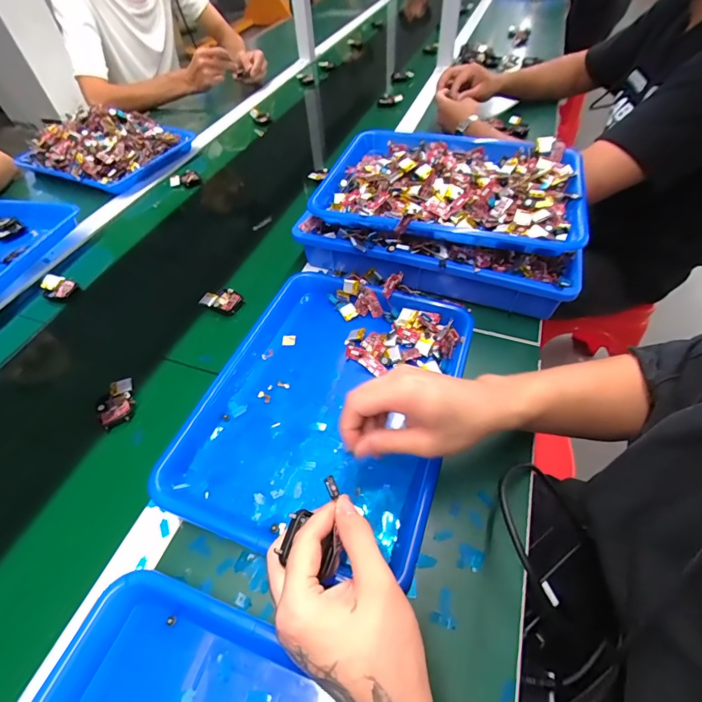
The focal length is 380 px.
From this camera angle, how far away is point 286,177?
54.33 inches

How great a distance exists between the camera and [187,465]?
376mm

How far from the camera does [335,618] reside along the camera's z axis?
0.679 feet

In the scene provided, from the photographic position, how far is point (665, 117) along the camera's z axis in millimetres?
511

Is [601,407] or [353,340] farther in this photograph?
[353,340]

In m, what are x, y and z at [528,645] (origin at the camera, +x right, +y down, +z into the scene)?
(0.167, 0.278, 0.355)

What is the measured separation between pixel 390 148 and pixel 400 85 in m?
0.640

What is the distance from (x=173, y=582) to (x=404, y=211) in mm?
452

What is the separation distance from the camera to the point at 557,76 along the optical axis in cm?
83.5

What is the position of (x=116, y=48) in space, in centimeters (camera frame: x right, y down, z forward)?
(-60.8, -78.4, 97.9)

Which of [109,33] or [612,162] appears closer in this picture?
[612,162]

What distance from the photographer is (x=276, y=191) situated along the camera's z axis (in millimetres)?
1409

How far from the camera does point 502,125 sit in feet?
2.638

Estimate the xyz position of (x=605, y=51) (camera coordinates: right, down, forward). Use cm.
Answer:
(50.9, -59.9, 75.4)

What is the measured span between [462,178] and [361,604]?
0.472 metres

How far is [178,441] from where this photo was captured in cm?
37.2

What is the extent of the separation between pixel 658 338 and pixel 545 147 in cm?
180.5

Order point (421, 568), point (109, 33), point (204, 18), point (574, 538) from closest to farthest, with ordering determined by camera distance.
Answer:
point (421, 568), point (574, 538), point (109, 33), point (204, 18)

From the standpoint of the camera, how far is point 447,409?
11.23 inches

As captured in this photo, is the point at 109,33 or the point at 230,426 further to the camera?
the point at 109,33

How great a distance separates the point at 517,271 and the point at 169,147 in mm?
720

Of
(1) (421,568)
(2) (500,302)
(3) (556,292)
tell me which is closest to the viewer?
(1) (421,568)

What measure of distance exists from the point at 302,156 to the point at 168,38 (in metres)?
0.483
